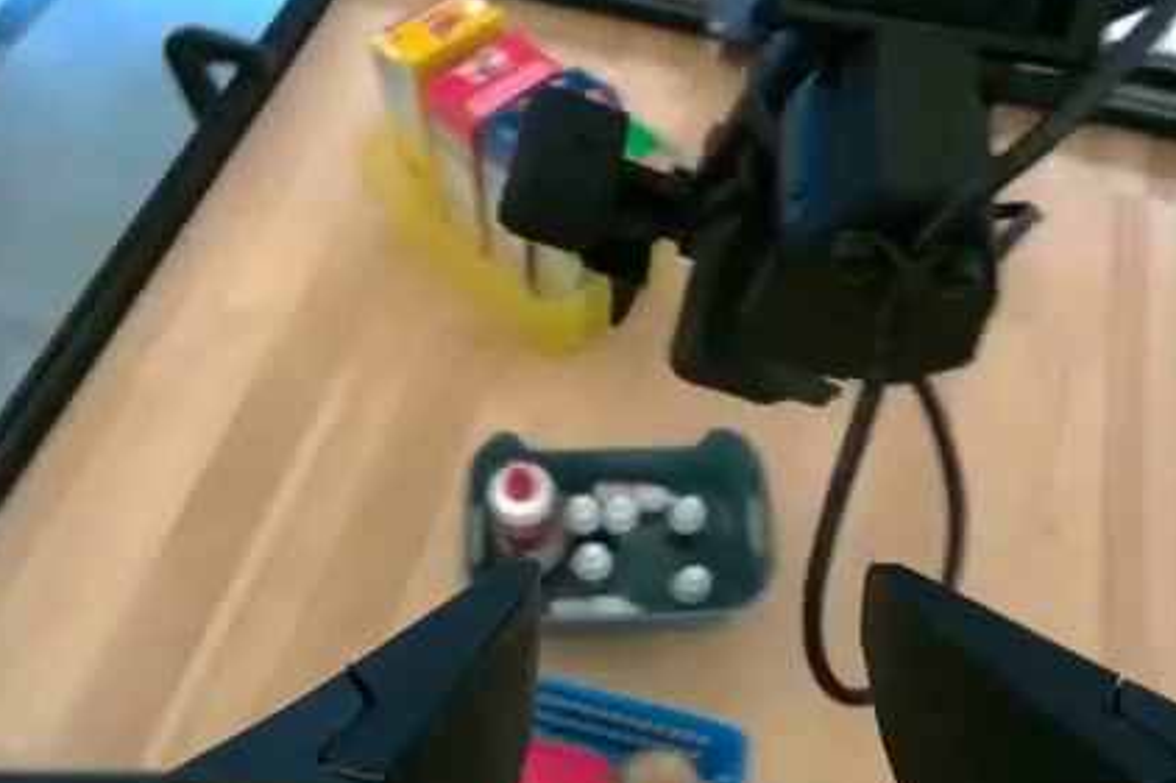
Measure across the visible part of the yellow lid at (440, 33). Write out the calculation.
Actual span ≈ 6.8 cm
Edges: (396, 57), (495, 5)
Apparent span = √((495 - 396)² + (57 - 5)²) = 112 px
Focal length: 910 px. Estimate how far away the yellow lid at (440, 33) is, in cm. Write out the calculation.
Distance = focal length × actual span / apparent span = 910 × 6.8 / 112 = 55.2 cm
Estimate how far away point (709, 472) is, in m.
0.502
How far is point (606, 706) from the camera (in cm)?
41.8
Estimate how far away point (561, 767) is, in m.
0.377
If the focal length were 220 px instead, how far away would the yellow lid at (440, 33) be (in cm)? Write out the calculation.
Distance = focal length × actual span / apparent span = 220 × 6.8 / 112 = 13.4 cm
